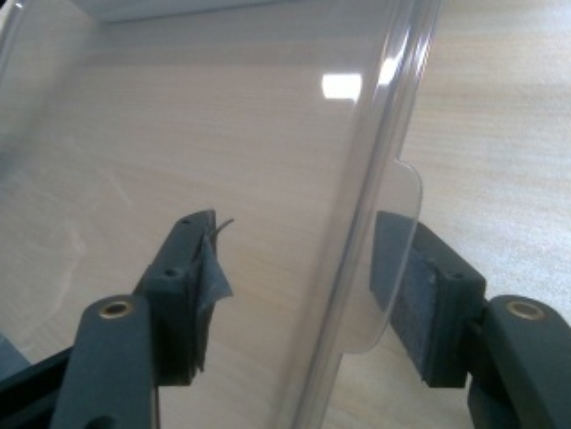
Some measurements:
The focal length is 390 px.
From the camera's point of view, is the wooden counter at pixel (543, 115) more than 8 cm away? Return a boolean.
True
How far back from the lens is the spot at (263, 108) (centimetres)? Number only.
17.6
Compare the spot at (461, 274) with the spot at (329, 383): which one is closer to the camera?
spot at (461, 274)
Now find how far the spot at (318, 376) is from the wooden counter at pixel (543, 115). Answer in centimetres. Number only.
10.6
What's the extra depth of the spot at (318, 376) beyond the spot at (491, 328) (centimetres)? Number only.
3.5
